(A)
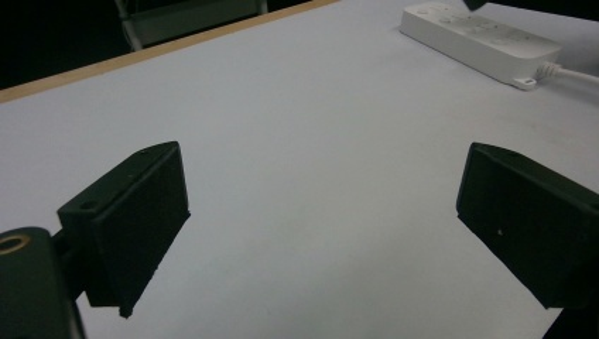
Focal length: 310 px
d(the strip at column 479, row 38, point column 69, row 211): 0.425m
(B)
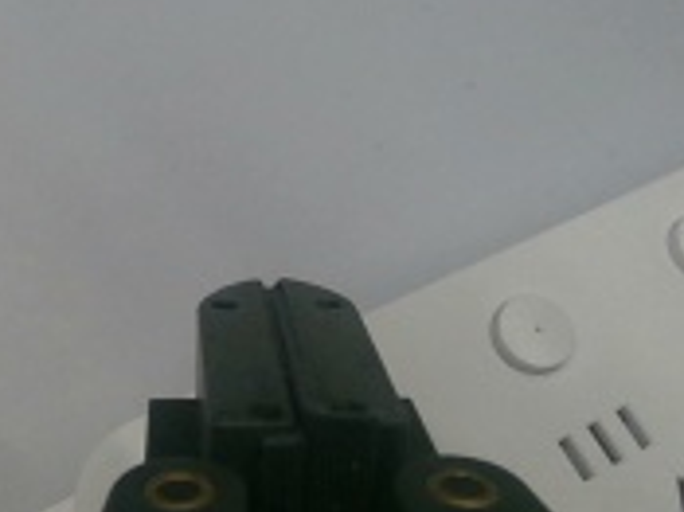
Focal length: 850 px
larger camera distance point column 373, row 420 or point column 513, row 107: point column 513, row 107
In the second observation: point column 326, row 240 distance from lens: 0.195m
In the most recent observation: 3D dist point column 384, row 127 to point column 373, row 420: 0.144m
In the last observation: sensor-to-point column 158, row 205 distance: 0.190m
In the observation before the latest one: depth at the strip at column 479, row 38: 0.358m
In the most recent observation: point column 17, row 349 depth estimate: 0.168m
